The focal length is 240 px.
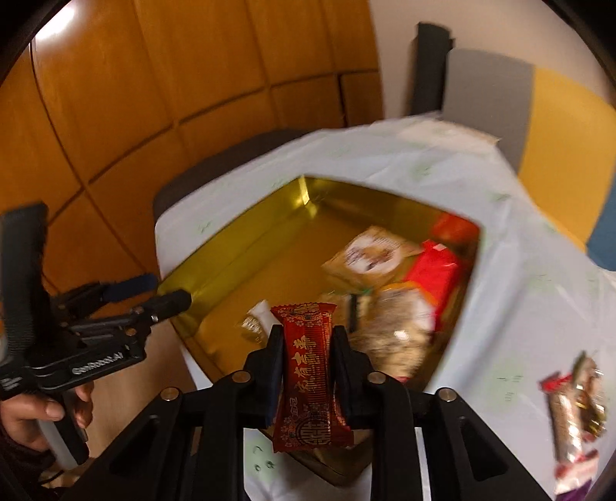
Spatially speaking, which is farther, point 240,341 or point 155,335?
point 155,335

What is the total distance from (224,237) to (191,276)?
0.066 meters

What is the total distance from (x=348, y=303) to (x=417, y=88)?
3.730ft

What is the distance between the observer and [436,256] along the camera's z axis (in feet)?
0.763

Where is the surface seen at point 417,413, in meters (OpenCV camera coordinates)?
(0.037, 0.049, 0.062)

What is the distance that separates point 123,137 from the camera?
1.685 ft

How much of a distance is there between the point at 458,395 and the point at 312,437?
62 millimetres

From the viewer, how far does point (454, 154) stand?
37.3cm

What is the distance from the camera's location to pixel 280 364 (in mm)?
90

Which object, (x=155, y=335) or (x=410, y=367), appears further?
(x=155, y=335)

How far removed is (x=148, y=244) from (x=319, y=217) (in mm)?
764

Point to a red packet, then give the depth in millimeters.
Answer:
(308, 370), 96 millimeters

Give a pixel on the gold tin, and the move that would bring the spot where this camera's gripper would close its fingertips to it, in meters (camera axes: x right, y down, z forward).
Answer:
[231, 247], offset (-0.101, -0.066, 0.181)

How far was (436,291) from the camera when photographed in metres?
0.205

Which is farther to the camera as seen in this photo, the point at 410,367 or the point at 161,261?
the point at 161,261

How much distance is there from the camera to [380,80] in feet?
3.345

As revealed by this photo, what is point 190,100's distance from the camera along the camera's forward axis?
59.4cm

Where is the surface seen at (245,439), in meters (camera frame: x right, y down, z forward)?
(-0.053, 0.151, 0.166)

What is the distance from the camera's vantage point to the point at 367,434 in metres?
0.137
